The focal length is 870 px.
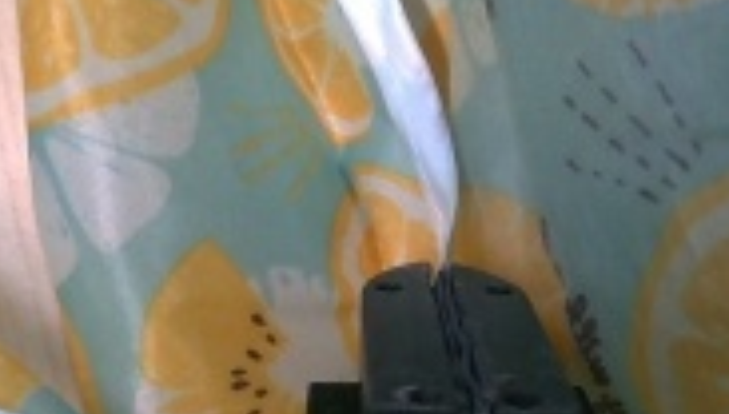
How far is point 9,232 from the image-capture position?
15.3cm

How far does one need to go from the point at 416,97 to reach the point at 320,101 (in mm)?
23

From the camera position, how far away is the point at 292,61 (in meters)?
0.155

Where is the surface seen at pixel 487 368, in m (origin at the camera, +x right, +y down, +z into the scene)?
(0.012, 0.016, 0.083)

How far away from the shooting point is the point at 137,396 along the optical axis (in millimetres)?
123

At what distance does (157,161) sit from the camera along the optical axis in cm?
13.9

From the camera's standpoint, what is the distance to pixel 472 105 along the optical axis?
144 mm

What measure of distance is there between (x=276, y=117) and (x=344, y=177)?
0.016 metres

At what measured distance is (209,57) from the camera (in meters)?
0.150

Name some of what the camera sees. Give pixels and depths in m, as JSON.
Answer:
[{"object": "white ribbon", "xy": [356, 13], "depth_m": 0.146}]

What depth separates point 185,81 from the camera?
14.7 cm

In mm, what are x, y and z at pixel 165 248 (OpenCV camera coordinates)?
(-31, 7, 132)

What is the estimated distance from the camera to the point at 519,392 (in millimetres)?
79
